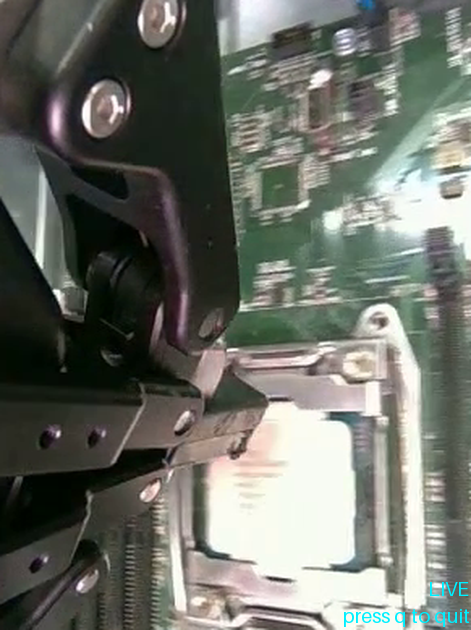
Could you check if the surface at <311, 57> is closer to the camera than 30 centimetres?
yes
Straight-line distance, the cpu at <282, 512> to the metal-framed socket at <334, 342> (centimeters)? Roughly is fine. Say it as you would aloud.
five centimetres
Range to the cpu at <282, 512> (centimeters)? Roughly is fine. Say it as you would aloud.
eighteen centimetres
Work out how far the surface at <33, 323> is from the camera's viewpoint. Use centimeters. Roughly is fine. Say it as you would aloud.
eight centimetres
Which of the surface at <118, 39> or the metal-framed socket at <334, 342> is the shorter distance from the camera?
the surface at <118, 39>
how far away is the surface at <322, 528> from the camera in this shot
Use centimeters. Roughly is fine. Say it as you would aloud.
seventeen centimetres
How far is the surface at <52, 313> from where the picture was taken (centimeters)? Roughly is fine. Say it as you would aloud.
eight centimetres
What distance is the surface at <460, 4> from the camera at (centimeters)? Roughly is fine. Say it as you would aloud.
nineteen centimetres
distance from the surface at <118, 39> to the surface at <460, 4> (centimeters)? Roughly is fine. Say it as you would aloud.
fifteen centimetres
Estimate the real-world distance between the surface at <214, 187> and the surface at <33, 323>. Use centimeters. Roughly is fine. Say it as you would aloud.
four centimetres
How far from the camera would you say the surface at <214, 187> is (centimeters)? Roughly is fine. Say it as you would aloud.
ten centimetres
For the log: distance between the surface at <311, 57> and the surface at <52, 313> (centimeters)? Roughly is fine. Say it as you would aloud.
sixteen centimetres
